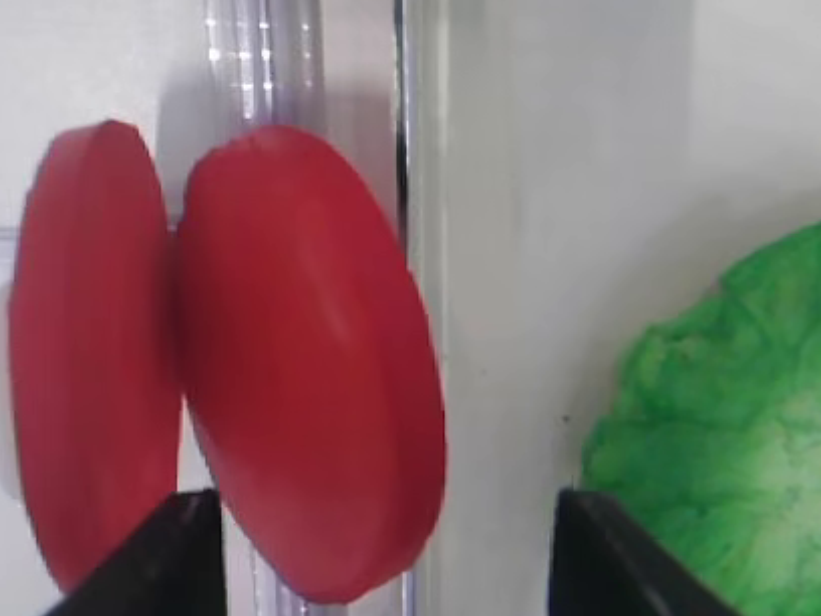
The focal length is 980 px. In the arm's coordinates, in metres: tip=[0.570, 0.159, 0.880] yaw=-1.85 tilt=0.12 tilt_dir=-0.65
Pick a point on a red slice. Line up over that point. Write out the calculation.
Red slice: at (302, 327)
Where the gripper would land: (381, 458)
Gap right in the picture: about -0.011 m
Gap up in the picture: about 0.019 m
Picture right, in the arm's axes = (cos(yaw), sin(yaw)) = (cos(-1.85), sin(-1.85)) = (-0.276, -0.961)
Picture up, in the arm's axes = (-sin(yaw), cos(yaw)) = (0.961, -0.276)
Move = gap right * picture right + gap up * picture up = -0.011 * (-0.276, -0.961) + 0.019 * (0.961, -0.276) = (0.021, 0.005) m
New position = tip + move = (0.570, 0.159) + (0.021, 0.005) = (0.591, 0.164) m
Distance to move = sqrt(0.021^2 + 0.005^2) = 0.022 m
Lined up to begin with (within 0.02 m)? 0.022 >= 0.02, so no
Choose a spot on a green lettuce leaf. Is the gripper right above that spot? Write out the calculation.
Green lettuce leaf: at (811, 435)
Where the gripper would land: (381, 458)
Gap right in the picture: about 0.092 m
Gap up in the picture: about -0.022 m, ignoring height (the point only appears above the landing spot because of the viewpoint)
Picture right, in the arm's axes = (cos(yaw), sin(yaw)) = (cos(-1.85), sin(-1.85)) = (-0.276, -0.961)
Picture up, in the arm's axes = (-sin(yaw), cos(yaw)) = (0.961, -0.276)
Move = gap right * picture right + gap up * picture up = 0.092 * (-0.276, -0.961) + (-0.022) * (0.961, -0.276) = (-0.047, -0.082) m
New position = tip + move = (0.570, 0.159) + (-0.047, -0.082) = (0.523, 0.077) m
Distance to move = sqrt((-0.047)^2 + (-0.082)^2) = 0.095 m
Lined up (within 0.02 m)? 0.095 >= 0.02, so no
